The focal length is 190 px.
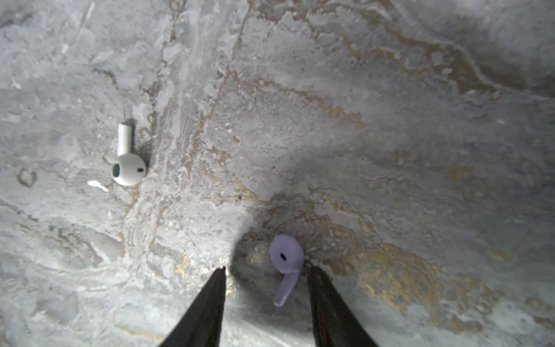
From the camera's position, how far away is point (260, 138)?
0.101m

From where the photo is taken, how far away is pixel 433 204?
0.090m

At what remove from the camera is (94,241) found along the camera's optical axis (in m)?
0.116

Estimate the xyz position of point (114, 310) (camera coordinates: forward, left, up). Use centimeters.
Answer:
(11.5, 9.1, -7.9)

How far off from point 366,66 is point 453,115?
0.045 m

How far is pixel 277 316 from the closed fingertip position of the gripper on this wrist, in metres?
0.024

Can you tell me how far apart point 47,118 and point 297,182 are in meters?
0.155

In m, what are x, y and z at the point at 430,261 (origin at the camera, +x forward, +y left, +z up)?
(0.091, -0.077, -0.041)

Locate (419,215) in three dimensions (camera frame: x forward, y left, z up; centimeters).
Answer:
(9.1, -7.1, -2.1)

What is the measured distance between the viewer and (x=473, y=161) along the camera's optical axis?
0.287 ft

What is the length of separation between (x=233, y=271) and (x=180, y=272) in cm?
3.1

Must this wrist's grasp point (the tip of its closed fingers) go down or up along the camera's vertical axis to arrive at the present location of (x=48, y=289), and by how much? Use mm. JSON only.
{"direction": "down", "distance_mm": 21}

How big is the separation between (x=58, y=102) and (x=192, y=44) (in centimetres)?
9.1

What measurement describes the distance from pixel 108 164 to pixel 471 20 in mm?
195

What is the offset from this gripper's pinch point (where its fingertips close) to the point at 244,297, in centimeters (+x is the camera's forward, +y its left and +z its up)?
(0.9, 1.1, -1.4)

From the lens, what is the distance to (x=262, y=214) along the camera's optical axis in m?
0.101

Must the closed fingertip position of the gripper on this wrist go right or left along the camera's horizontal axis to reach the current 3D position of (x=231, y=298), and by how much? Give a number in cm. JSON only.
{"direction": "left", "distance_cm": 1.8}

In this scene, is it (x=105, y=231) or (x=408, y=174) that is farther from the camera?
(x=105, y=231)

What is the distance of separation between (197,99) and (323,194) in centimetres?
8.1

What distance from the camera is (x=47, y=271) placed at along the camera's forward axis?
121mm

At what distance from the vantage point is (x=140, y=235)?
0.365ft

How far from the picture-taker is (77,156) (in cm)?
11.6

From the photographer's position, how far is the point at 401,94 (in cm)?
9.1

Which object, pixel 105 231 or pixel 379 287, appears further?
pixel 105 231

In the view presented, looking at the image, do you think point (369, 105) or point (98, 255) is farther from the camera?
point (98, 255)
